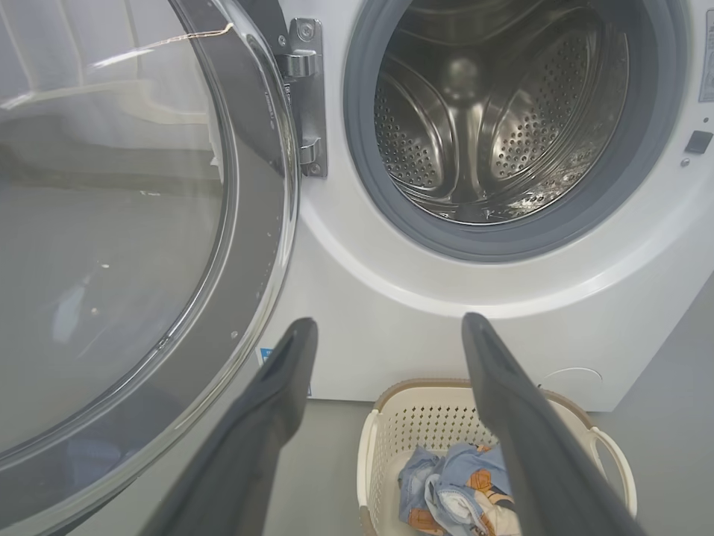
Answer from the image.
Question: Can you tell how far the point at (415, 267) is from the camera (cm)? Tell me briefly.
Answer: The point at (415, 267) sits 43.9 cm from the camera.

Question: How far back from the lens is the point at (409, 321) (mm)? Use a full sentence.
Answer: In this image, the depth of the point at (409, 321) is roughly 467 mm.

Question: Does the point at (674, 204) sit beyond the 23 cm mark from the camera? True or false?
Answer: true

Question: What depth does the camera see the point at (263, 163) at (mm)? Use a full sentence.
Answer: Looking through the camera, the point at (263, 163) is about 233 mm away.

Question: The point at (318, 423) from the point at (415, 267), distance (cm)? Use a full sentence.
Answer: The direct distance between the point at (318, 423) and the point at (415, 267) works out to 29.9 cm.

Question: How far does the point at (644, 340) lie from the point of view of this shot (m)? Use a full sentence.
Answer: Looking through the camera, the point at (644, 340) is about 0.458 m away.

